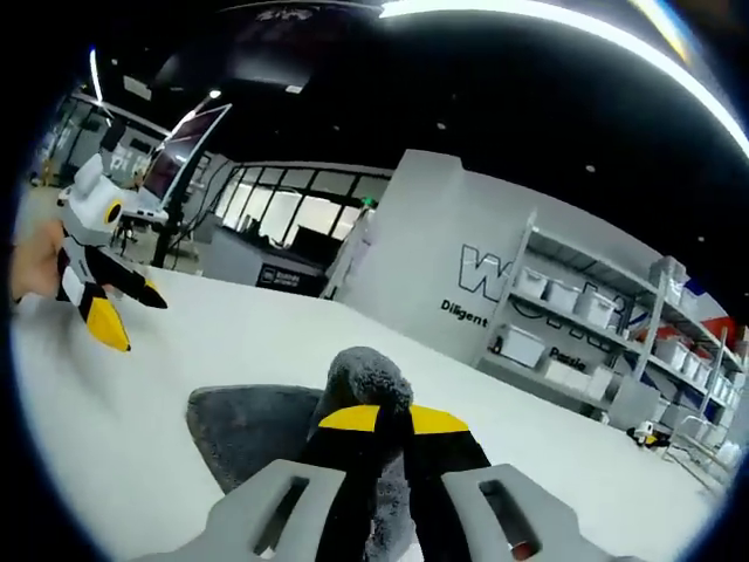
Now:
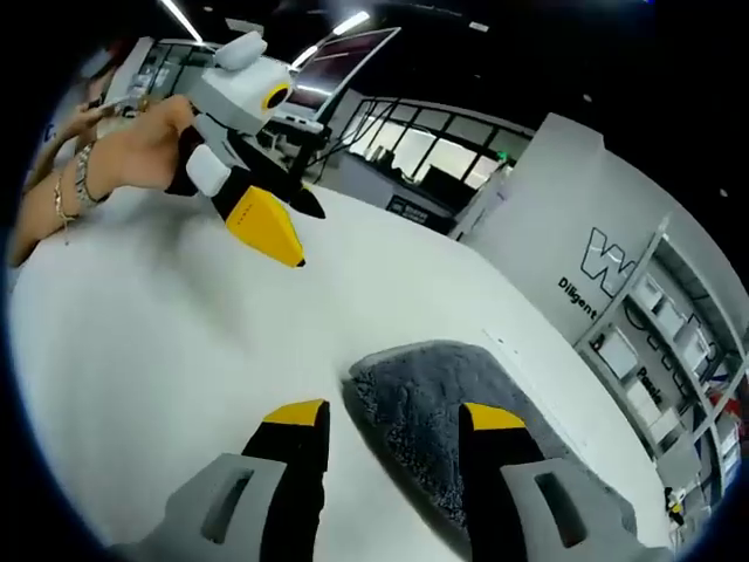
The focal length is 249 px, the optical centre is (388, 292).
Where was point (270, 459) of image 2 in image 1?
on the gripper
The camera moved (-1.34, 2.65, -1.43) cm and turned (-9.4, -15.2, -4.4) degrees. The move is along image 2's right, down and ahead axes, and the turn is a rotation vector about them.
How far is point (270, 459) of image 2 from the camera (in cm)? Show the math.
In image 1: it moves with the camera, so can't triangulate
Depth by eye ≈ 6.0 cm
